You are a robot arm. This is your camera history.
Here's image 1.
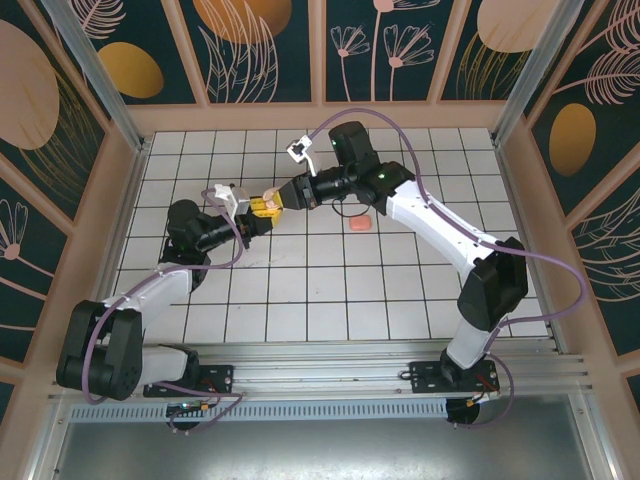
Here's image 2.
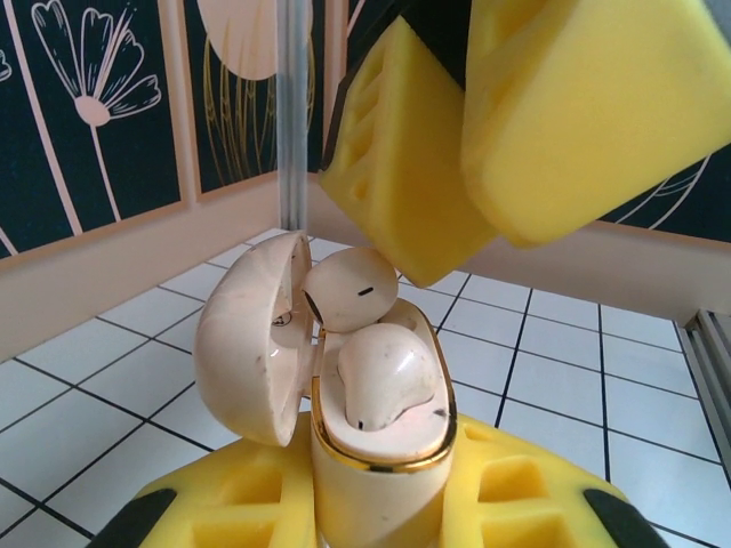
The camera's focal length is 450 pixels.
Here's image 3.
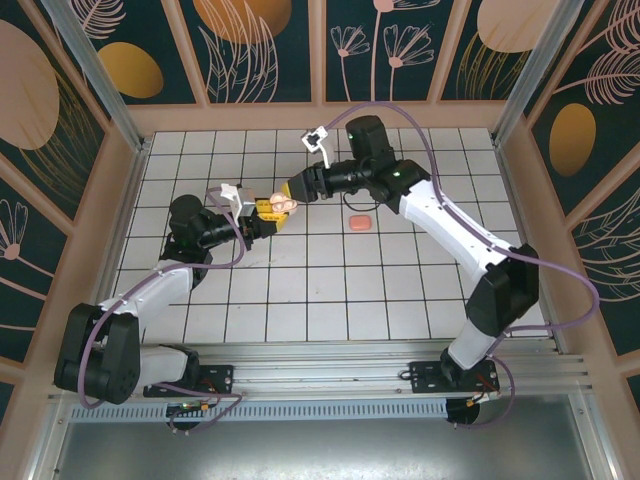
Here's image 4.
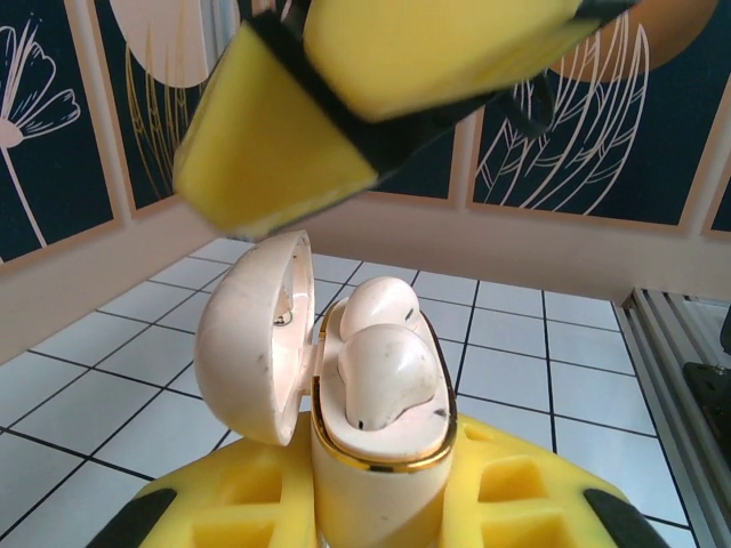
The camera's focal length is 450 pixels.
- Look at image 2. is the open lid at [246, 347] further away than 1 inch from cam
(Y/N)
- Y
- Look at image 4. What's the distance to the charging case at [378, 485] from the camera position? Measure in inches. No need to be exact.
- It's 2 inches away.
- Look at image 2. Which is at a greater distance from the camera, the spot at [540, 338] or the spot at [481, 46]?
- I think the spot at [540, 338].
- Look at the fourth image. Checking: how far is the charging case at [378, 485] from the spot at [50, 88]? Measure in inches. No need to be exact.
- Around 25 inches.
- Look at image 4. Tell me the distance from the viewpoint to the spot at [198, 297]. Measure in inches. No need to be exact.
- Maybe 26 inches.
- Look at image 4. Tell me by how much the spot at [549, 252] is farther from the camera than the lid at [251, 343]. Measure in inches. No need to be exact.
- Depth difference is 27 inches.
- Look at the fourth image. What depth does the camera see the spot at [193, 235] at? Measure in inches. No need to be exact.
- 32 inches or so.
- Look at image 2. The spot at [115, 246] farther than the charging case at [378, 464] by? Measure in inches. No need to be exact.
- 21 inches, approximately.
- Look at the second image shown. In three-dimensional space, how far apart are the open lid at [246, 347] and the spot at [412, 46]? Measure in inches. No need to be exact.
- Around 3 inches, point to point.
